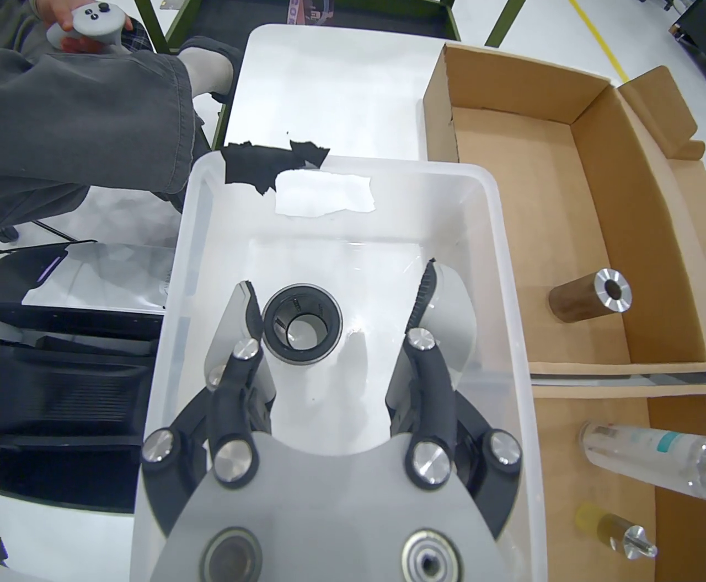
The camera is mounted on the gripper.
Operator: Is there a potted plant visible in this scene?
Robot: No, there is not.
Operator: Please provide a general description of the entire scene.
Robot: A two-fingered gripper is positioned above a translucent white plastic bin that holds a dark, hollow round part. To the right are cardboard boxes containing a metal cylinder, a clear bottle and a small part with a yellowish end and a metal end. A seated person in dark grey trousers is partly visible at the upper left, holding a light-coloured handheld controller.
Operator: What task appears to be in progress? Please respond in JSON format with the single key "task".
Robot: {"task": "using a gripper to pick up a dark ring-shaped part from a bin"}
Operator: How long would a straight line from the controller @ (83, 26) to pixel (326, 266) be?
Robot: It's about 0.463 m.
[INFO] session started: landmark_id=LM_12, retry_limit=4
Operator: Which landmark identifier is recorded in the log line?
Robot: The recorded landmark identifier is LM_12.
